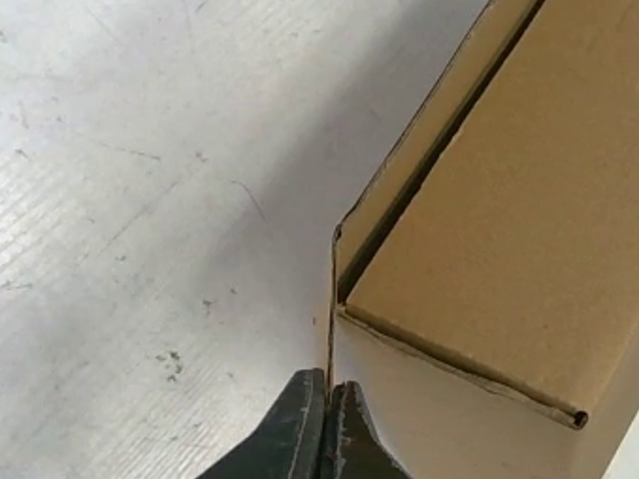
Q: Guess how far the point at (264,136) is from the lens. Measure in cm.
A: 30.7cm
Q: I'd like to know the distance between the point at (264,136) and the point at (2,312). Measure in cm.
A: 12.0cm
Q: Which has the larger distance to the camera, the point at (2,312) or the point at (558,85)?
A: the point at (2,312)
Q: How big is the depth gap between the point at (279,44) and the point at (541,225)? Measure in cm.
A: 14.5cm
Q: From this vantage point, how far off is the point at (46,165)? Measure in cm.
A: 27.3cm
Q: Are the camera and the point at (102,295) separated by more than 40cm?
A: no
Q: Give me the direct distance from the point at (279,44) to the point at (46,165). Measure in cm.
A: 10.5cm
